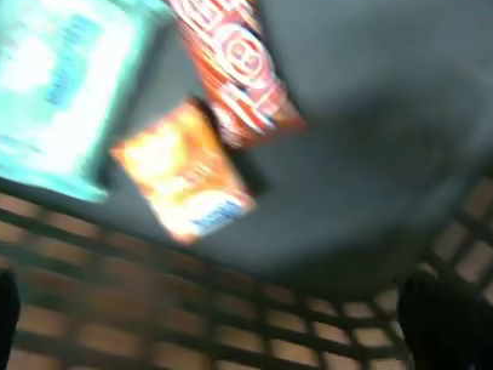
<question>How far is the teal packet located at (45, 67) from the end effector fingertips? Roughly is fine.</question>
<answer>6 inches</answer>
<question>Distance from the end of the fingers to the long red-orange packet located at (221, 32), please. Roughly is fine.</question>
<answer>6 inches</answer>
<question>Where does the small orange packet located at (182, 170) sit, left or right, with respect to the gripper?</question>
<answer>left</answer>
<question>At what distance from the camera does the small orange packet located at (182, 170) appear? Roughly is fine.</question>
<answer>9 inches</answer>
